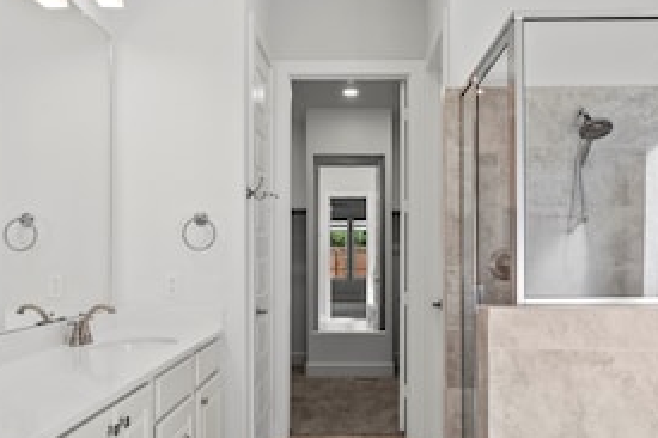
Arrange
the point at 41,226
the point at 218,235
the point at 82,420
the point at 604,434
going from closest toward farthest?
the point at 82,420, the point at 604,434, the point at 41,226, the point at 218,235

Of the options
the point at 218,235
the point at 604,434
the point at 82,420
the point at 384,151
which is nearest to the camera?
the point at 82,420

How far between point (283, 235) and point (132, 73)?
1.34m

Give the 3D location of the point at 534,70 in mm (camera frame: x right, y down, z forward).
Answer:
(661, -472, 2304)

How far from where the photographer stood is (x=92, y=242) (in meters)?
2.96

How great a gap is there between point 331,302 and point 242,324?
10.5ft

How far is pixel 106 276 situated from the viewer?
3113 millimetres

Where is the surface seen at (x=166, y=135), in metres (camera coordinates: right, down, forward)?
(-0.73, -0.37, 3.27)

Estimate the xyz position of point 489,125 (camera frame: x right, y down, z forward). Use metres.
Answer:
(0.61, -0.35, 2.74)

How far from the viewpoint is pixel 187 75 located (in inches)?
129

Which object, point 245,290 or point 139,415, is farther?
point 245,290

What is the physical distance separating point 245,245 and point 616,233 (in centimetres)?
163

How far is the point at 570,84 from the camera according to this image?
233 cm

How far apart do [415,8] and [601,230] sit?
2.31 metres

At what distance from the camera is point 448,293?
339 cm

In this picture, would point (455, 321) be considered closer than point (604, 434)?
No

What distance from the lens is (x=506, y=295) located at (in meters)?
2.29

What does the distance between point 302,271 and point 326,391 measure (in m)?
1.36

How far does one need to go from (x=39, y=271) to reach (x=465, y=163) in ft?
6.12

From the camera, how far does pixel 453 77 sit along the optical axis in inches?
129

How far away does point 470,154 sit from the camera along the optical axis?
10.4 ft

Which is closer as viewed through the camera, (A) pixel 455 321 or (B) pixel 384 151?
(A) pixel 455 321

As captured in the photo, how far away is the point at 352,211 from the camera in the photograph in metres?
6.49
